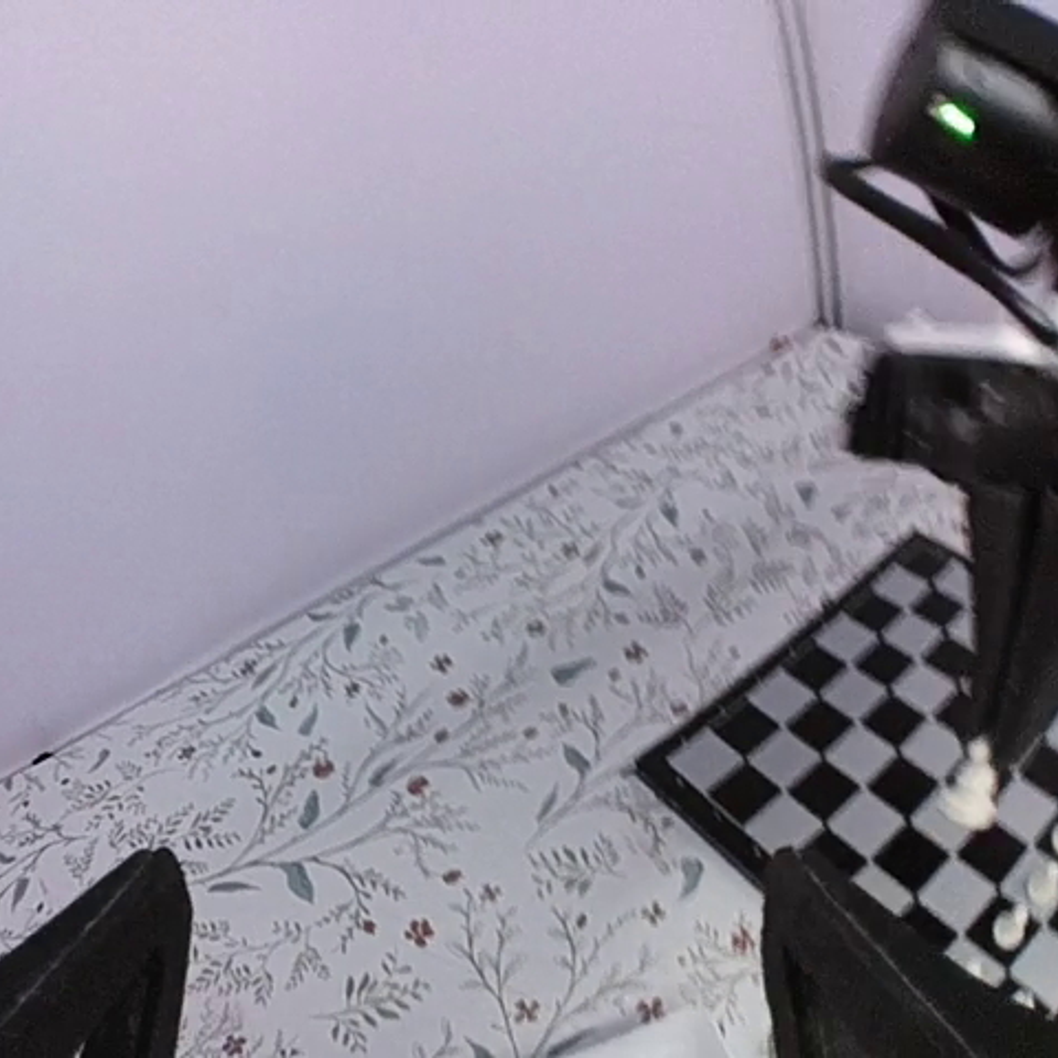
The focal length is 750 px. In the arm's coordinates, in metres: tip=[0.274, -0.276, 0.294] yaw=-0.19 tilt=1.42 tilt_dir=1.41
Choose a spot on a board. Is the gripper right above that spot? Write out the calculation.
Board: at (827, 754)
Going straight down, the gripper lands: below the picture
Gap right in the picture: about 0.138 m
Gap up in the picture: about 0.186 m
Picture right, in the arm's axes = (cos(yaw), sin(yaw)) = (cos(-0.19), sin(-0.19)) = (0.982, -0.189)
Picture up, in the arm's axes = (-sin(yaw), cos(yaw)) = (0.189, 0.982)
Move = gap right * picture right + gap up * picture up = 0.138 * (0.982, -0.189) + 0.186 * (0.189, 0.982) = (0.171, 0.157) m
New position = tip + move = (0.274, -0.276) + (0.171, 0.157) = (0.445, -0.119) m
Length of the move = sqrt(0.171^2 + 0.157^2) = 0.232 m
Lined up (within 0.02 m)? 0.232 >= 0.02, so no
